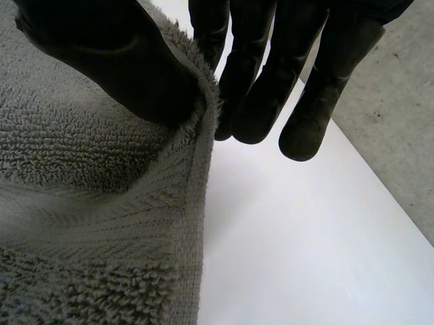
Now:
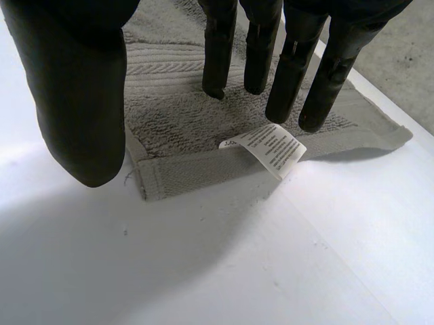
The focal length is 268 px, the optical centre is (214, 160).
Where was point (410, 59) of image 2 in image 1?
[378, 115]
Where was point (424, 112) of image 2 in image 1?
[384, 167]
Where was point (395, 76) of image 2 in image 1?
[363, 128]
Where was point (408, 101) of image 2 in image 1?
[372, 154]
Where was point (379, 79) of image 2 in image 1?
[349, 128]
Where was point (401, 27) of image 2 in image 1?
[374, 83]
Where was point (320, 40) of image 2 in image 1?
[300, 80]
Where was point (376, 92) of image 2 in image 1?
[342, 141]
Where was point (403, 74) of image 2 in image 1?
[371, 128]
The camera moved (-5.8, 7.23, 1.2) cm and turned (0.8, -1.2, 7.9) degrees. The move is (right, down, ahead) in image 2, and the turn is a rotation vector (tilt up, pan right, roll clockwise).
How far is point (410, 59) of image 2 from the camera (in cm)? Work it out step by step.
In image 1: (378, 115)
Lens distortion: small
Corrected for the turn = (378, 115) rotated by (-0.8, 1.2, -7.9) degrees = (378, 96)
Shift in y = 96 − 59 = 37 px
Pixels from centre = 96 − 160 = -64 px
Depth = (focal length × move down − pixels from centre × move ahead) ÷ shift = (268 × 7.23 − (-64) × 1.2) ÷ 37 = (1937.64 − (-76.8)) ÷ 37 = 2014.44 ÷ 37 = 54.4 cm
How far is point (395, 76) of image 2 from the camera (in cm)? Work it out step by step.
In image 1: (363, 128)
Lens distortion: small
Corrected for the turn = (363, 128) rotated by (-0.8, 1.2, -7.9) degrees = (364, 111)
Shift in y = 111 − 76 = 35 px
Pixels from centre = 111 − 160 = -49 px
Depth = (focal length × move down − pixels from centre × move ahead) ÷ shift = (268 × 7.23 − (-49) × 1.2) ÷ 35 = (1937.64 − (-58.8)) ÷ 35 = 1996.44 ÷ 35 = 57.0 cm
